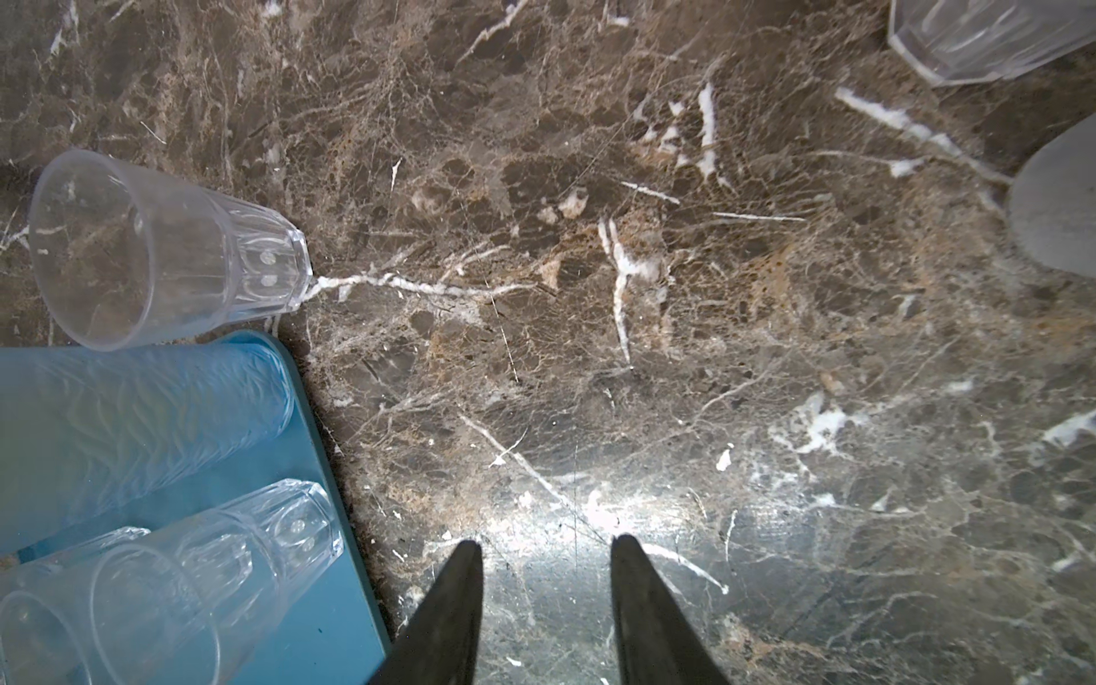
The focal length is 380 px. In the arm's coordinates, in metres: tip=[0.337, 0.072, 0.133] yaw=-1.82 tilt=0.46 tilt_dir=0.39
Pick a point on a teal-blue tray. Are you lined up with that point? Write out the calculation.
Teal-blue tray: pixel (329, 643)
Where the gripper would land: (606, 414)
Gap right in the image ≈ -0.198 m
Gap up in the image ≈ -0.174 m
Image right, in the arm's axes = (cos(yaw), sin(yaw)) = (cos(-1.82), sin(-1.82)) = (-0.247, -0.969)
Image up, in the arm's axes = (-sin(yaw), cos(yaw)) = (0.969, -0.247)
Move = gap right · image right + gap up · image up = -0.198 · (-0.247, -0.969) + (-0.174) · (0.969, -0.247) = (-0.120, 0.235) m
New position = tip + move = (0.337, 0.072) + (-0.120, 0.235) = (0.217, 0.307) m
Length of the move = √((-0.120)² + 0.235²) = 0.264 m
Lined up (within 0.02 m)? 0.264 ≥ 0.02, so no
